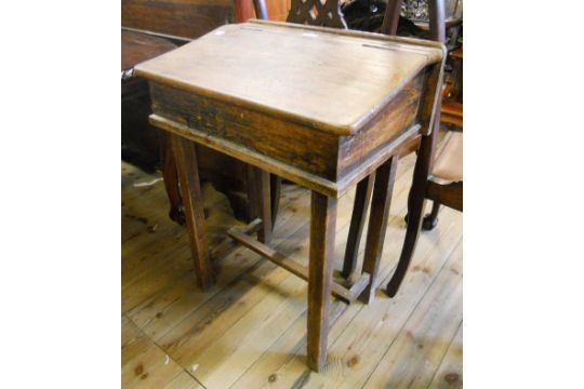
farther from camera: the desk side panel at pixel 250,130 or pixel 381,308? Pixel 381,308 is the more distant one.
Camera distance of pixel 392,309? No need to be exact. The camera is 6 feet from pixel 392,309.
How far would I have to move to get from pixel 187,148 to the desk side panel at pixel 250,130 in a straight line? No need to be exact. 1 foot
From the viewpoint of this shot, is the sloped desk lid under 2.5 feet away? no
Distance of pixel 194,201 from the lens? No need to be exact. Maybe 5 feet.
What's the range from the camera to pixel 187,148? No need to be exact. Somewhere near 5 feet.
